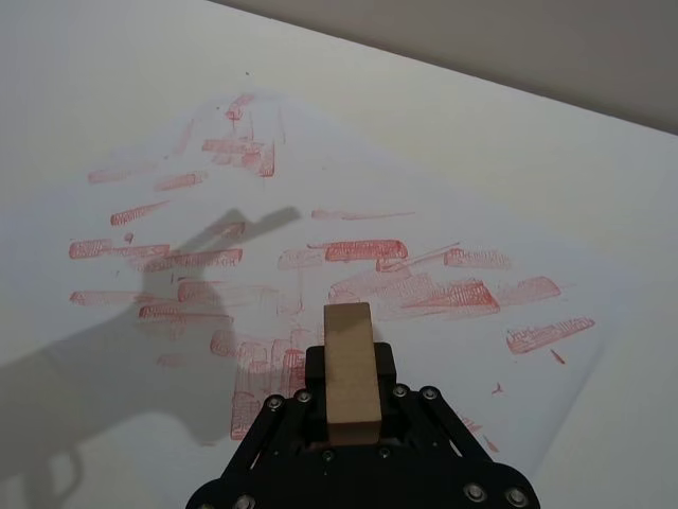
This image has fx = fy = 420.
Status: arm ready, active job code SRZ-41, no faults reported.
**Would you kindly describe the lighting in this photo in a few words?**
Rather dim, with a visible shadow

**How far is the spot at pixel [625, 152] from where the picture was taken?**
214 millimeters.

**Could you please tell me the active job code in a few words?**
SRZ-41

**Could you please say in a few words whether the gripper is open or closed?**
Closed around a block

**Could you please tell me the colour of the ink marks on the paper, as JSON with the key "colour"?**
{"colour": "red"}

